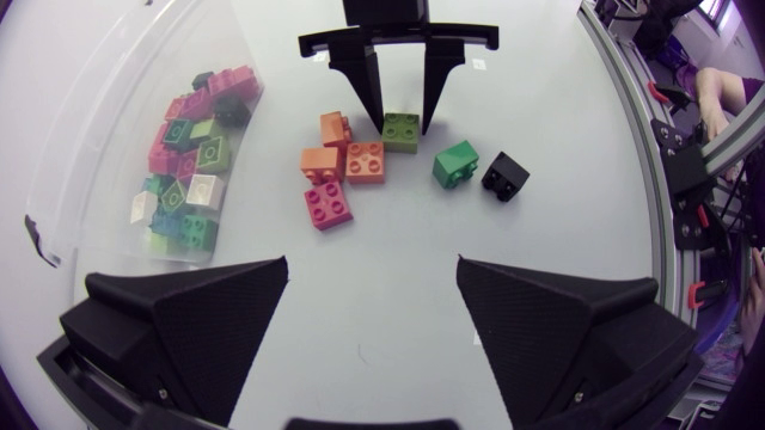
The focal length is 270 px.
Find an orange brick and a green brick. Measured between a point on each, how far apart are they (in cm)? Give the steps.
Orange brick: at (365, 166), depth ≈ 22.6 cm
Green brick: at (456, 165), depth ≈ 20.3 cm
Offset across the image ≈ 7.1 cm
Depth offset = 22.6 - 20.3 = 2.3 cm
Straight-line distance = √(offset across the image² + depth offset²) = √(7.1² + 2.3²) = 7.5 cm
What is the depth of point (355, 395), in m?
0.180
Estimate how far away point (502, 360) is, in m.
0.066
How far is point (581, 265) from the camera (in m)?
0.189
